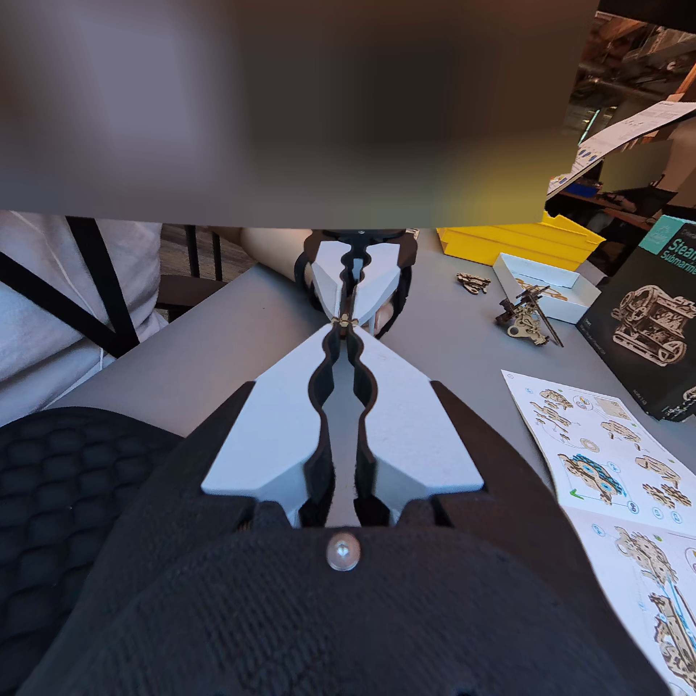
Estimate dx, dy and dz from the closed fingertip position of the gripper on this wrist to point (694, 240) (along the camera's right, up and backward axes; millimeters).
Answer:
(382, 105, -168)

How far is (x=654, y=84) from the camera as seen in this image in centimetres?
472.3

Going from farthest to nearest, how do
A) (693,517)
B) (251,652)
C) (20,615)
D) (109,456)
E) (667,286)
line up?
(667,286) > (693,517) > (109,456) > (20,615) > (251,652)

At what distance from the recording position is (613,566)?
0.185 m

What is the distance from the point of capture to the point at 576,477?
23.0cm

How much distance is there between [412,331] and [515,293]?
0.239 m

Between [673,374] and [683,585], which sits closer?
[683,585]

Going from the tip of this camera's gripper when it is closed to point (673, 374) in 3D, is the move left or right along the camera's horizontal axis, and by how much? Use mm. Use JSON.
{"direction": "right", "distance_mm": 343}

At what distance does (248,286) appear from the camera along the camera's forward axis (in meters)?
0.370

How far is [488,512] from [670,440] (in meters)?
0.387

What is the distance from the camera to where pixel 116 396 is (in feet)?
0.701

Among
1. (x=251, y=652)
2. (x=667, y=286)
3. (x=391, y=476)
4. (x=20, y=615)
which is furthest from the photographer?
(x=667, y=286)

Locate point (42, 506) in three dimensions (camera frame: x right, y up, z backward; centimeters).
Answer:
(-14.7, -7.6, -14.1)

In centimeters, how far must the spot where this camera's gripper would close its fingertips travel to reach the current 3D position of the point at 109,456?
15.2

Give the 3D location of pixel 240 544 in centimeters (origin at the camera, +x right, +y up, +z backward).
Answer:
(-1.9, -3.4, -5.1)

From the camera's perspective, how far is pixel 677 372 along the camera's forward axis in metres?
0.303

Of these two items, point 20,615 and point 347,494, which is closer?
point 20,615

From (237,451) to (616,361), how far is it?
0.487 metres

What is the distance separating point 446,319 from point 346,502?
29.1 cm

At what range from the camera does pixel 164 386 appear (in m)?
0.229

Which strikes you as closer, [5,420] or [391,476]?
[391,476]

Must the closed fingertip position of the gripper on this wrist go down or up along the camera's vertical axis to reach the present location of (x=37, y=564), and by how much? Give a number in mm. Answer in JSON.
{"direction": "down", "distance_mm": 106}

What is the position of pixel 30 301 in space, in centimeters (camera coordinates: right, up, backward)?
(-19.5, 2.9, -17.9)

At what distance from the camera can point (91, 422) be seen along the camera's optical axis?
6.92 inches

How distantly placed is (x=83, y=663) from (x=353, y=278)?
0.235 metres

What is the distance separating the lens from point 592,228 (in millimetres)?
3394
